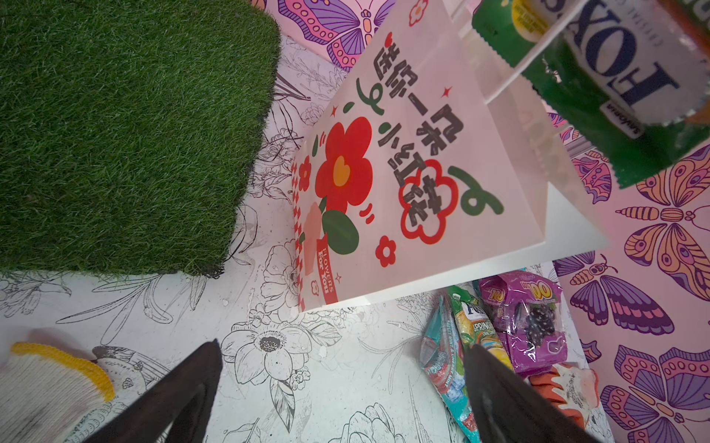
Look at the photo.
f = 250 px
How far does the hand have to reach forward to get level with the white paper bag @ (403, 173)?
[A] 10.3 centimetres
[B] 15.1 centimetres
A
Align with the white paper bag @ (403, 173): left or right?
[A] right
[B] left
A
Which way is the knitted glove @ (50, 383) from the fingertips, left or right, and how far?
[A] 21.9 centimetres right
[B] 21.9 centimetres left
B
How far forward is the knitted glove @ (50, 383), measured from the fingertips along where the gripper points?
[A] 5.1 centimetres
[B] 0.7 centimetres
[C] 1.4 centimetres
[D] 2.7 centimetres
A
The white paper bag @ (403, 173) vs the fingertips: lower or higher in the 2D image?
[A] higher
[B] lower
A
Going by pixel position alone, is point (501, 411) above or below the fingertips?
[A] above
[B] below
B
